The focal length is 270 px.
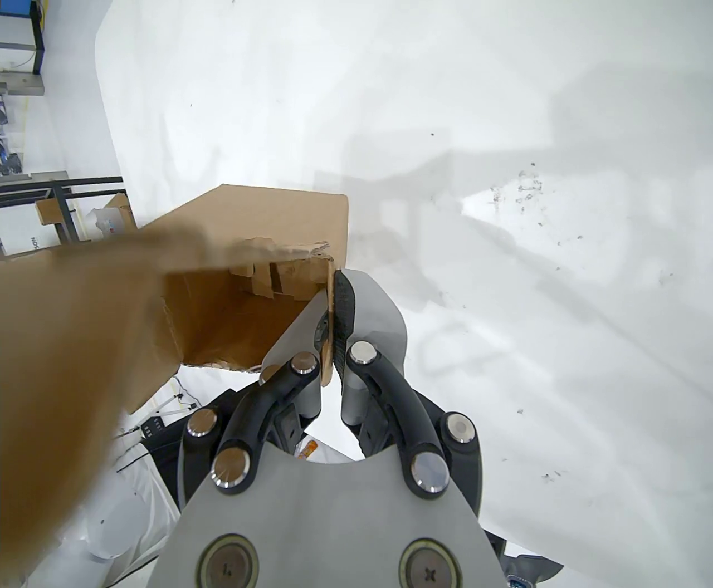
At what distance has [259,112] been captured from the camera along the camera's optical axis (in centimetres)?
22.4

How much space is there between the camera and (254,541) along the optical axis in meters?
0.048

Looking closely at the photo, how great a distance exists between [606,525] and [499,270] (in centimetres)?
19.5

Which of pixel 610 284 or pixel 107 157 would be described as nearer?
pixel 610 284

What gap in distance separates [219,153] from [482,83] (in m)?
0.250

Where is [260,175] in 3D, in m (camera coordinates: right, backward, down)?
(-0.079, -0.248, -0.102)

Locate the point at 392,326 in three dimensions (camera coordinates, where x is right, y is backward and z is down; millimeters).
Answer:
(17, -98, 15)

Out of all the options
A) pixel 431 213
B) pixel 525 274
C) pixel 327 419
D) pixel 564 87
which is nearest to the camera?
pixel 564 87

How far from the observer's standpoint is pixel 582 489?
0.161 metres

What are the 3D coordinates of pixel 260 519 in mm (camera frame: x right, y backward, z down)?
(-16, -50, 46)

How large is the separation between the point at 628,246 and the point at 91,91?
9.342 ft

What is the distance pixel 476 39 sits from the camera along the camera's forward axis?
124 mm

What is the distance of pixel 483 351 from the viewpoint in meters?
0.175

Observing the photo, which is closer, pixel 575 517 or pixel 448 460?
pixel 448 460

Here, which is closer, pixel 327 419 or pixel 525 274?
pixel 525 274

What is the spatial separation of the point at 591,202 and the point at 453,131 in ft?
0.256

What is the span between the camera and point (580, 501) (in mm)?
164

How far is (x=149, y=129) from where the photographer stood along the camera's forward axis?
0.347 meters

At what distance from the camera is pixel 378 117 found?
167mm

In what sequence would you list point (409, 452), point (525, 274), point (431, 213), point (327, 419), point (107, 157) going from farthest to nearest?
point (107, 157)
point (327, 419)
point (431, 213)
point (525, 274)
point (409, 452)

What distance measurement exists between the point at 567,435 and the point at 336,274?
181mm

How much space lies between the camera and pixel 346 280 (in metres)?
0.116

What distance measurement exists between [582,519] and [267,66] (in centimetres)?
41.0
